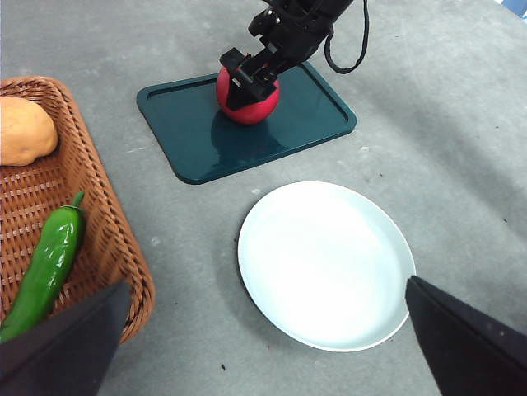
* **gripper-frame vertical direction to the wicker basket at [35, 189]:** down
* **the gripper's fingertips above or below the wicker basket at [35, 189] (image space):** below
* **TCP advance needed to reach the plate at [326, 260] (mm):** 242
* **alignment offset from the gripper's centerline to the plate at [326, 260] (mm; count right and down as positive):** (59, 128)
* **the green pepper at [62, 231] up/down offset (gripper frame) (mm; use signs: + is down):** 67
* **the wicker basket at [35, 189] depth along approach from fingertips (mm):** 245
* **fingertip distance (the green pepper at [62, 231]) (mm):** 263
